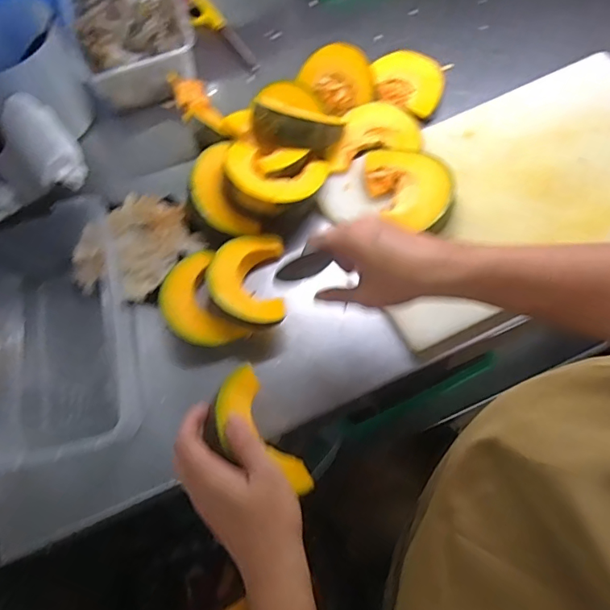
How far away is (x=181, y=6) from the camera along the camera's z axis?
2.177 feet

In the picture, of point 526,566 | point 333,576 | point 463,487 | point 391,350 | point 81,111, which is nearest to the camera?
point 526,566

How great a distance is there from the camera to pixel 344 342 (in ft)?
1.64

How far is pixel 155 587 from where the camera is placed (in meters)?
0.72

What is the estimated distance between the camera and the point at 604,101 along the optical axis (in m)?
0.61

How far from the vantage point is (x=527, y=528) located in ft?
0.71

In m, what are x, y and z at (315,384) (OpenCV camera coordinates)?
(0.011, 0.081, 0.486)

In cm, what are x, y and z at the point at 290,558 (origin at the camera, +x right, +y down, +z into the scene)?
(-1.0, 17.4, 32.8)

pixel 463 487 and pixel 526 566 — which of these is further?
pixel 463 487

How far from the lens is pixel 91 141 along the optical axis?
28.11 inches

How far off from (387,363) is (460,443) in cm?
21.3

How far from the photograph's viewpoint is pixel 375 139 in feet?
1.92

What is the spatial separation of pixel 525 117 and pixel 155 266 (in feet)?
1.60

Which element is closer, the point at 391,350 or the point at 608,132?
the point at 391,350

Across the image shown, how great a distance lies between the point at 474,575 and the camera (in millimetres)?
230

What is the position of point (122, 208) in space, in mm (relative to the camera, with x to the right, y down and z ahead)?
(-227, -120, 589)

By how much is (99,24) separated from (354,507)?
3.404 ft

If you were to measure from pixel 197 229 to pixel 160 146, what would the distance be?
236 millimetres

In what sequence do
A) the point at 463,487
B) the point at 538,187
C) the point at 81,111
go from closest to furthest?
the point at 463,487, the point at 538,187, the point at 81,111

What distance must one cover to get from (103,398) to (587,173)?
0.60 meters

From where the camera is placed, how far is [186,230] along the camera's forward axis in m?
0.57

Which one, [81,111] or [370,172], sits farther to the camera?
[81,111]

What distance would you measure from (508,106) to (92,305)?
0.56 meters
